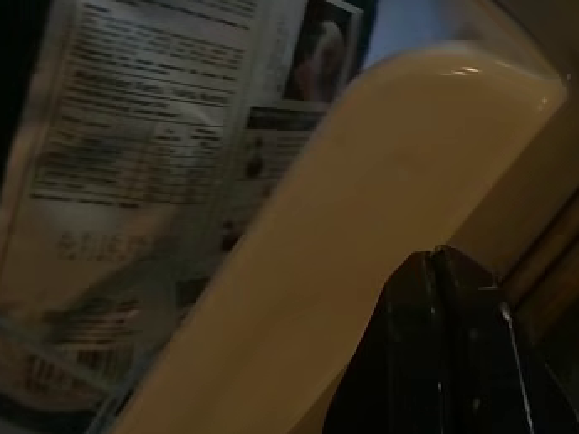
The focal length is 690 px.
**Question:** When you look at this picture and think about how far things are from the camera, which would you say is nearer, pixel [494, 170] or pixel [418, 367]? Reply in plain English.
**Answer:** That would be pixel [418, 367].

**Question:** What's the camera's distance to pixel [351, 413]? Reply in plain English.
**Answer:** Estimated at 0.079 m.

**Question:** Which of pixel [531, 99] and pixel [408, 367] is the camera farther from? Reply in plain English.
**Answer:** Pixel [531, 99] lies farther out.

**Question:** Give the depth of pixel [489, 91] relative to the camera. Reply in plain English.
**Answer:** About 0.106 m from the camera.

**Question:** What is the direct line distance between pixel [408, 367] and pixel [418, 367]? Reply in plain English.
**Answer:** Estimated: 0.001 m.

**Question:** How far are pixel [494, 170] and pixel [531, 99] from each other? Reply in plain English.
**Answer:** approx 0.013 m

